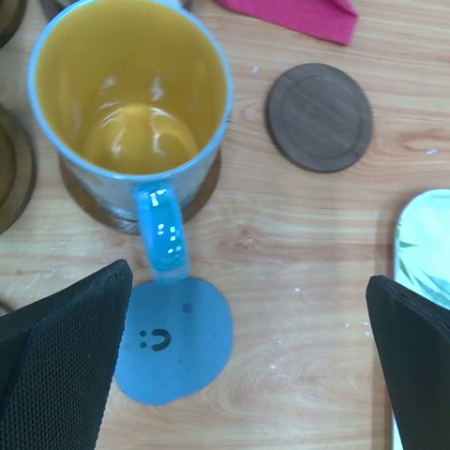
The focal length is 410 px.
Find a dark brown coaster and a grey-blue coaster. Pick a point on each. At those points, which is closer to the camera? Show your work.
Dark brown coaster: at (319, 116), depth ≈ 31.9 cm
Grey-blue coaster: at (175, 347), depth ≈ 27.6 cm
Depths: 27.6 < 31.9
Closer to the camera: grey-blue coaster
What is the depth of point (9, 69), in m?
0.277
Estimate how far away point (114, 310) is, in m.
0.132
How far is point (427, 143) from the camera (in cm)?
34.6
